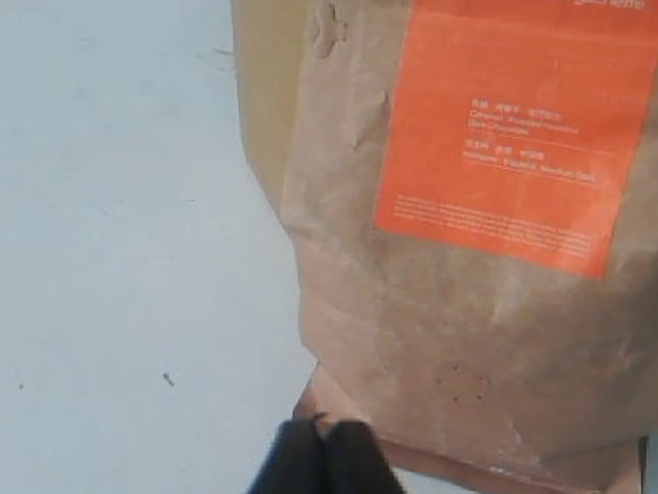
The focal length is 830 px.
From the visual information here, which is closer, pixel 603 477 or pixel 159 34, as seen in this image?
pixel 603 477

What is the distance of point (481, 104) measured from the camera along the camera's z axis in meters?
0.251

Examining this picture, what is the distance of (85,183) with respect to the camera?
1.510 ft

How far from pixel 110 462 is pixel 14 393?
0.195 ft

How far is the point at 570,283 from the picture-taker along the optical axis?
0.808 feet

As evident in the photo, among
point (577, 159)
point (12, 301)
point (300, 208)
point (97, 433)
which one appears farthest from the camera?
point (12, 301)

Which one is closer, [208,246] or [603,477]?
[603,477]

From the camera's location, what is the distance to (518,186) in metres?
0.251

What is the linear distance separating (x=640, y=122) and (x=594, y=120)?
0.040 ft

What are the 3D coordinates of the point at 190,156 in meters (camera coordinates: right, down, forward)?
(-0.080, -0.052, 0.481)

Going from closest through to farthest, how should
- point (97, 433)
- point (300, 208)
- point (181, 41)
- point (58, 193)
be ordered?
point (300, 208)
point (97, 433)
point (58, 193)
point (181, 41)

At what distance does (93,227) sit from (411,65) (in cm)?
23.2

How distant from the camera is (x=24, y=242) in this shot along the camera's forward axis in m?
0.421

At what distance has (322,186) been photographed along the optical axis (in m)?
0.273

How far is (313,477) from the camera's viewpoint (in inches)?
3.80

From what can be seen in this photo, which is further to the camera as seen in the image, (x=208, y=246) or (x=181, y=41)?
(x=181, y=41)

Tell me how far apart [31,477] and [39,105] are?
0.293 meters

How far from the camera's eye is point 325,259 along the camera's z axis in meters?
0.279

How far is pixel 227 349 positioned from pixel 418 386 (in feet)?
0.358

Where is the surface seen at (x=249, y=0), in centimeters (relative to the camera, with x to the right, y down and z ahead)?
(-3.8, -11.7, 39.8)

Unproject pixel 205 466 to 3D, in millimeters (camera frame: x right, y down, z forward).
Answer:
(-46, 82, 310)

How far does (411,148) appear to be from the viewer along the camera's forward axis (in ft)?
0.851

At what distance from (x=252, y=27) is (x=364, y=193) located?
0.540ft
